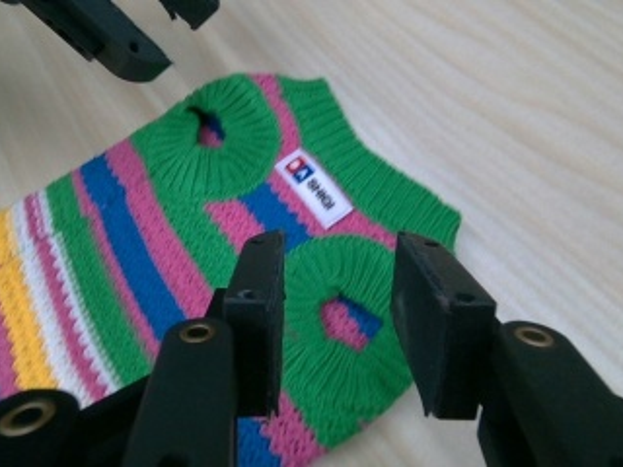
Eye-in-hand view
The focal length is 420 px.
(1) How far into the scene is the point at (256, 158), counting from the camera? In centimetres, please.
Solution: about 18.7 centimetres
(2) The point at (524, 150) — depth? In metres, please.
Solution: about 0.183 metres
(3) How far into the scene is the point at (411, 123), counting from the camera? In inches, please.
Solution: about 7.7 inches
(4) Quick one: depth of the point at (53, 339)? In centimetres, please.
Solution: about 16.5 centimetres
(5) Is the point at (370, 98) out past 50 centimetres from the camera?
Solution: no
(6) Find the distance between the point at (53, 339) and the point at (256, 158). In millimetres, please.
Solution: about 111 millimetres
